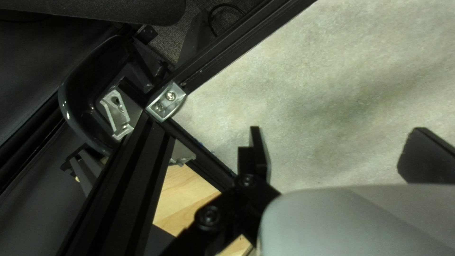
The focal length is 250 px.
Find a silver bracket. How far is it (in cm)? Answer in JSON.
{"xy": [168, 99], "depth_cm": 22.6}
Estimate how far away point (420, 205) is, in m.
0.074
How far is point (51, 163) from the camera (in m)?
0.511
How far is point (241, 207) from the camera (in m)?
0.101
